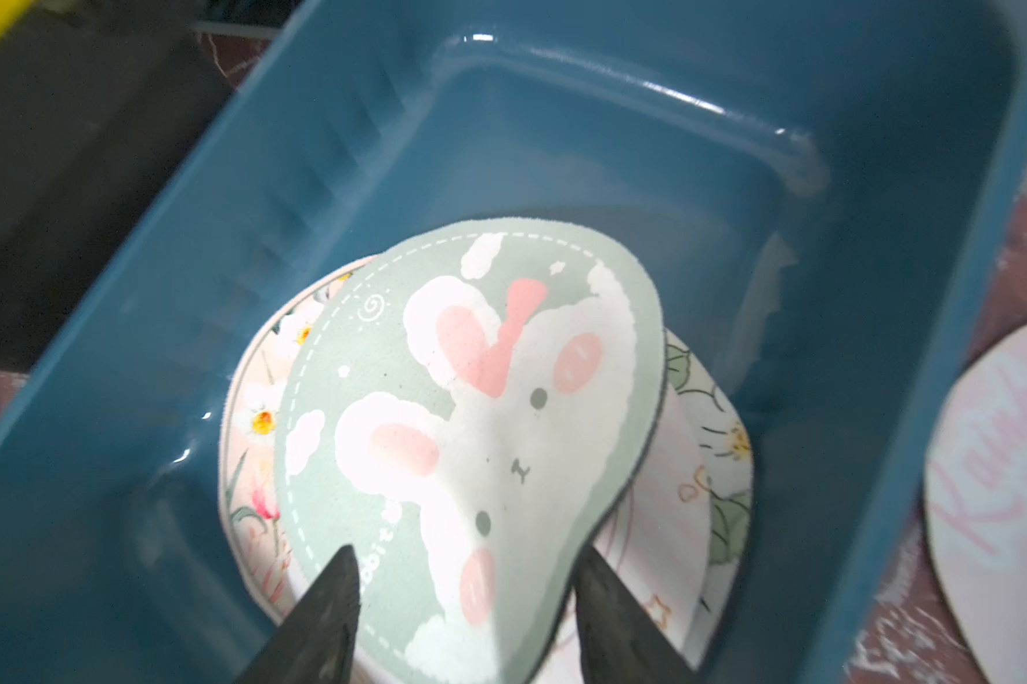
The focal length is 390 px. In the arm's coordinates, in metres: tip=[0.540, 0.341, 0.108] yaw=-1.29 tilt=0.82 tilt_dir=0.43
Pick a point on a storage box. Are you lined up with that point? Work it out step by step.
Storage box: pixel (95, 362)
Where the gripper would land, going straight down: (483, 543)
Offset right in the picture ≈ -0.154 m
Offset up in the picture ≈ 0.059 m
Picture right, in the arm's axes = (cos(yaw), sin(yaw)) = (cos(-1.29), sin(-1.29)) = (0.277, -0.961)
Picture up, in the arm's axes = (-sin(yaw), cos(yaw)) = (0.961, 0.277)
Move = offset right · picture right + offset up · picture up = -0.154 · (0.277, -0.961) + 0.059 · (0.961, 0.277) = (0.014, 0.164) m
Goal = tip + move = (0.540, 0.341) + (0.014, 0.164) = (0.554, 0.505) m
Distance to move = √(0.014² + 0.164²) = 0.165 m
Lined up (within 0.02 m)? 0.165 ≥ 0.02, so no
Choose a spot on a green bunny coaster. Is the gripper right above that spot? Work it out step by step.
Green bunny coaster: pixel (457, 422)
Where the gripper would land, going straight down: (483, 543)
Offset right in the picture ≈ -0.011 m
Offset up in the picture ≈ 0.041 m
Picture right, in the arm's axes = (cos(yaw), sin(yaw)) = (cos(-1.29), sin(-1.29)) = (0.277, -0.961)
Picture up, in the arm's axes = (-sin(yaw), cos(yaw)) = (0.961, 0.277)
Move = offset right · picture right + offset up · picture up = -0.011 · (0.277, -0.961) + 0.041 · (0.961, 0.277) = (0.036, 0.022) m
Goal = tip + move = (0.540, 0.341) + (0.036, 0.022) = (0.576, 0.363) m
Distance to move = √(0.036² + 0.022²) = 0.042 m
Lined up (within 0.02 m)? 0.042 ≥ 0.02, so no
